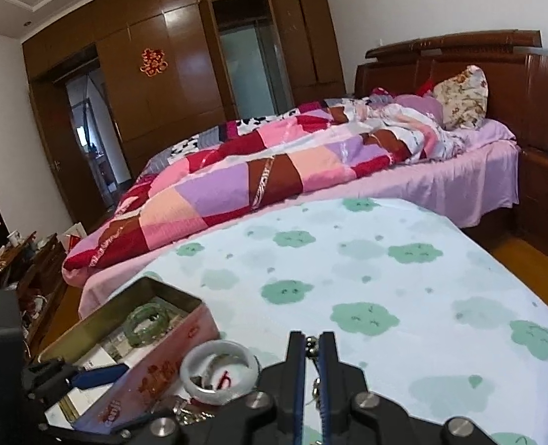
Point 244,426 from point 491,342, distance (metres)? 0.24 metres
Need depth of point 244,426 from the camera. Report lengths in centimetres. 6 centimetres
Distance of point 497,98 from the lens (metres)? 1.16 metres
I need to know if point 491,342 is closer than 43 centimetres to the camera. Yes
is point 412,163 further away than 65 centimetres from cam Yes
